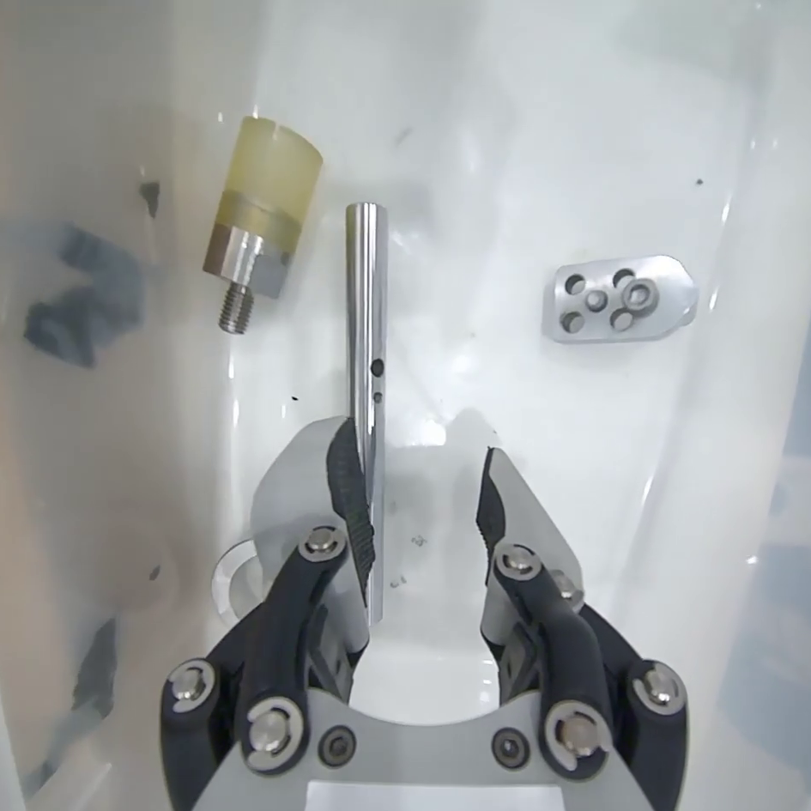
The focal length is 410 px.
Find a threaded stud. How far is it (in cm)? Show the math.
Pixel: (261, 224)
Opposite edges: (228, 330), (286, 128)
Apparent size = √((286 − 228)² + (330 − 128)²) = 210 px
Real size ≈ 6.0 cm
Distance from the camera = focal length × real size / apparent size = 410 × 6.0 / 210 = 11.7 cm
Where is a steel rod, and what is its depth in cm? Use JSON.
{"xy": [366, 343], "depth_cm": 13.4}
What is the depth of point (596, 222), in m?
0.138
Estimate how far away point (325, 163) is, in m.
0.129
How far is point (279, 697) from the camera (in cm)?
6.2
